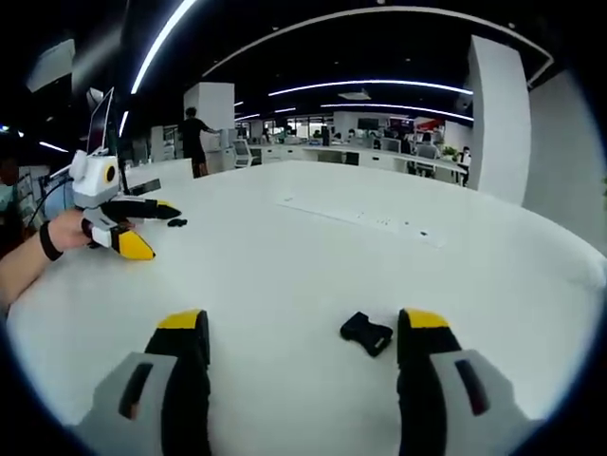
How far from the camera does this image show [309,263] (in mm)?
186

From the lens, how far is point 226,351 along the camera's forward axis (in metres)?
0.10

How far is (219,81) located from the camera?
144.06 inches

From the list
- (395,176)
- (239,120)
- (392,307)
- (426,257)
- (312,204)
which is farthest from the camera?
(239,120)

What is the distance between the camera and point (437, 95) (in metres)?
3.44

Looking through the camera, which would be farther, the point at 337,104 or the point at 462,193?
the point at 337,104

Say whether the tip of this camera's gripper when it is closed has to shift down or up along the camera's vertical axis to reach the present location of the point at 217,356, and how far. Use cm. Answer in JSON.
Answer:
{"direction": "down", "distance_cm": 2.2}

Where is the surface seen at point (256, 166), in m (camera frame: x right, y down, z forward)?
(-0.191, -0.258, 0.799)

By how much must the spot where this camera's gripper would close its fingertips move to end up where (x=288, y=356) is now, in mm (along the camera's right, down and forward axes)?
(-19, 19, -28)

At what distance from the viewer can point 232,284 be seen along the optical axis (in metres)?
0.16

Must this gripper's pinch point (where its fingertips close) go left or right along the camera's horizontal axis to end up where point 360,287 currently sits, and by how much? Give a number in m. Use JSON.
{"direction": "right", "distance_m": 0.036}

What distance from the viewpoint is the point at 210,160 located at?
4109 mm

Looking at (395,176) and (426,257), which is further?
(395,176)

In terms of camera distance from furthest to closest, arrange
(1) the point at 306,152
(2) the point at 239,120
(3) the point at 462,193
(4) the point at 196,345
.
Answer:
(2) the point at 239,120 → (1) the point at 306,152 → (3) the point at 462,193 → (4) the point at 196,345

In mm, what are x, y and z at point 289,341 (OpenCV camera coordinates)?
(-8, 70, 110)

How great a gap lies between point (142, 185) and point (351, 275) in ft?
7.21

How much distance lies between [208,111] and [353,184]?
4.82 m

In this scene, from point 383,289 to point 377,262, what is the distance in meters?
0.04

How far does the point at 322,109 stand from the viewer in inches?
178.49

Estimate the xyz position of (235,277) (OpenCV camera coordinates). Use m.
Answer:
(-0.058, 0.043, 0.166)

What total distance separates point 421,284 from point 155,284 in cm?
24.5

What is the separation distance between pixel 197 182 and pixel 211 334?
1.863ft

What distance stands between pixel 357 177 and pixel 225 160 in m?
3.71

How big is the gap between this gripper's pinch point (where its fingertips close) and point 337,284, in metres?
0.04

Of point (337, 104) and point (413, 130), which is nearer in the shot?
point (413, 130)

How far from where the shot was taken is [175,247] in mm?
210

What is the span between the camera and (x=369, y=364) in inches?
3.60
